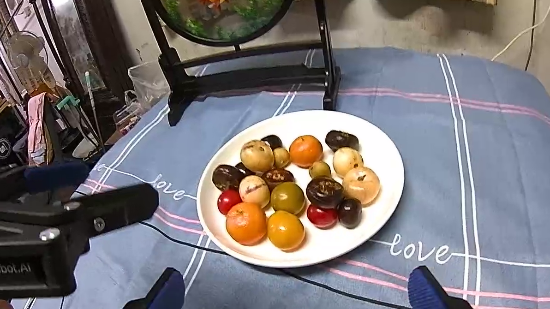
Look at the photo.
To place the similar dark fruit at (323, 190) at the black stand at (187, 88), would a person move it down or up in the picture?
up
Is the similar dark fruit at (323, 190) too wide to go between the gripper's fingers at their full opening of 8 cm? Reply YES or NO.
NO
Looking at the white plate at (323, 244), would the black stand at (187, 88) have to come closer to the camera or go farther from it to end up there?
closer
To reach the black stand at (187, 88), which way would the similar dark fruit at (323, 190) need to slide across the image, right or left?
left
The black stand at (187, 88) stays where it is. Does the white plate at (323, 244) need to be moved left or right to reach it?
left
